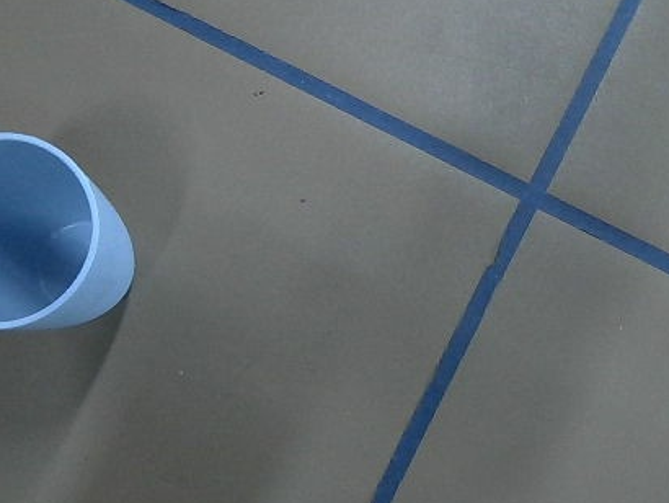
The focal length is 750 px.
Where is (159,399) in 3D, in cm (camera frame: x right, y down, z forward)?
(-9.1, 7.7, 39.2)

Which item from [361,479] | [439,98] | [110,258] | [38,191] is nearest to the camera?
[110,258]

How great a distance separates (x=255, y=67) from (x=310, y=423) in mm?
196

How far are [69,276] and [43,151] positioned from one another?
0.111m

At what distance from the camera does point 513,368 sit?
39.6cm

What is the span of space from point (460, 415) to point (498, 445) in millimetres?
24

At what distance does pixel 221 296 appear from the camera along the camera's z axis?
0.400 metres

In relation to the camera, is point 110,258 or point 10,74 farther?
point 10,74

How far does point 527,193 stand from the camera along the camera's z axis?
41.0 centimetres

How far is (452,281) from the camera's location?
402mm

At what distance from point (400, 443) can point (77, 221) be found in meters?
0.206

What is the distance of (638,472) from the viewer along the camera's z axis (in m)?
0.387

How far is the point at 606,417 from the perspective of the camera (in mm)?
392

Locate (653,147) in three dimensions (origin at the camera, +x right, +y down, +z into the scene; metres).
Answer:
(0.175, -0.057, 0.415)

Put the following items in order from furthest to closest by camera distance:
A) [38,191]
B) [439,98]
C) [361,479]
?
1. [439,98]
2. [361,479]
3. [38,191]

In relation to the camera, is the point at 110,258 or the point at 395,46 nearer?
the point at 110,258

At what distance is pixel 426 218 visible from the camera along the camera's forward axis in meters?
0.408

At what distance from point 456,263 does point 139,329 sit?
6.75 inches

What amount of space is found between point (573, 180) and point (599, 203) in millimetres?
19

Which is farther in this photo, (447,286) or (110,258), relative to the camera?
(447,286)

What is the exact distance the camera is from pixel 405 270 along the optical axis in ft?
1.323

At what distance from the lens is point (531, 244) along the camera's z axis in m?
0.406

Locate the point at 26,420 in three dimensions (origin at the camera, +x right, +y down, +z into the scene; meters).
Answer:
(-0.159, 0.088, 0.390)
